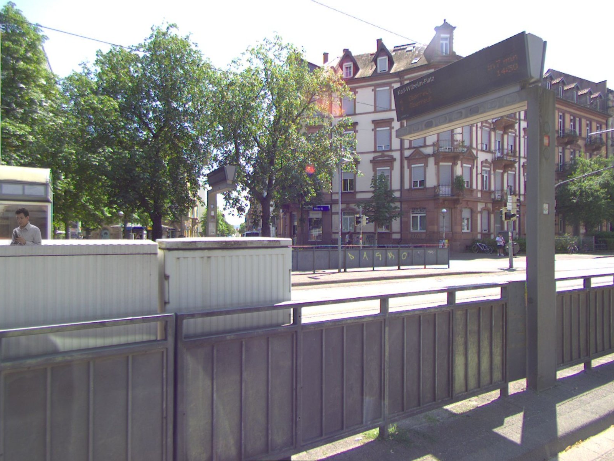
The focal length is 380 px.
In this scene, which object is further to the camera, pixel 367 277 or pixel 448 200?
pixel 448 200

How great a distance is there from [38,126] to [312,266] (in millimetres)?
14225

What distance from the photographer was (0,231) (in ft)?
29.2

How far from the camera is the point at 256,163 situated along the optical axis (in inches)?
830

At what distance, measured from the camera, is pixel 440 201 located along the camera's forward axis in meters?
33.6

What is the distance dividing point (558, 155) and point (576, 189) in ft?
28.3

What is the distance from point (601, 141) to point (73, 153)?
57735mm

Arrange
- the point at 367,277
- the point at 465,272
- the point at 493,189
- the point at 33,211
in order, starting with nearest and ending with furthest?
the point at 33,211 → the point at 367,277 → the point at 465,272 → the point at 493,189

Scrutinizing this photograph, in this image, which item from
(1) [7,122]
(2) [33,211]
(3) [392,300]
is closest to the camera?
(3) [392,300]

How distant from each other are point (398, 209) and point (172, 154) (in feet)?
62.2

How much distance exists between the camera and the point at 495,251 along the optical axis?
102ft

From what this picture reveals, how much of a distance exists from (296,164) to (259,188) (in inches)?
211

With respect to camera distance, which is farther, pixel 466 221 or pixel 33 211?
pixel 466 221

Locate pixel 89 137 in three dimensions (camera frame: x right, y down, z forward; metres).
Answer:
(-11.93, -4.90, 20.25)

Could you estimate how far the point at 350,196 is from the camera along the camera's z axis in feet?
120

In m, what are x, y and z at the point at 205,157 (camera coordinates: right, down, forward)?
(-5.96, -4.10, 21.80)

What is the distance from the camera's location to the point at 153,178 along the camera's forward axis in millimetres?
19689

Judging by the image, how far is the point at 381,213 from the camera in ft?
102

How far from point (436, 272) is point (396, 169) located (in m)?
22.2

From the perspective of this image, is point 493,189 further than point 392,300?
Yes

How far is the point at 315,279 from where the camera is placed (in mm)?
11671

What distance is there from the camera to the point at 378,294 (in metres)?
9.60

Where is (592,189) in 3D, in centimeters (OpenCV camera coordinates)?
(2638, -360, 3630)
